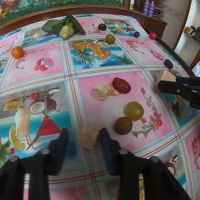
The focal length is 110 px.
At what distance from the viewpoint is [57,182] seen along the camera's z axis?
0.087 metres

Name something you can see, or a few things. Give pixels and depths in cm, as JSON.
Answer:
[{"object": "pale cut chunk", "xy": [90, 136], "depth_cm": 11.4}]

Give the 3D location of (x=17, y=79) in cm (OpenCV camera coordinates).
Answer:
(-15.2, -3.9, 15.6)

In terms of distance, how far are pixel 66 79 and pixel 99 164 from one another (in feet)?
0.437

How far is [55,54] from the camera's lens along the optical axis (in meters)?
0.203

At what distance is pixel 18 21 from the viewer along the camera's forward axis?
0.618 m

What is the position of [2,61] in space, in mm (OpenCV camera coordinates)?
(-252, -107, 186)

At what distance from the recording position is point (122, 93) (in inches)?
6.46

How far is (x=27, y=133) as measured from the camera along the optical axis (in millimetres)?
111

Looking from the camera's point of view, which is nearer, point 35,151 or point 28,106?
point 35,151

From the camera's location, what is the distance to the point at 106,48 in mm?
237

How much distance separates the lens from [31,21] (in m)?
0.690

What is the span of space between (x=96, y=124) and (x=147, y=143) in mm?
74

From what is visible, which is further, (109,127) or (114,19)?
(114,19)

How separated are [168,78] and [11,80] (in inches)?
10.98

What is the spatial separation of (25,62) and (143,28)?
459 millimetres

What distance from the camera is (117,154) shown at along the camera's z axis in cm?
7.7
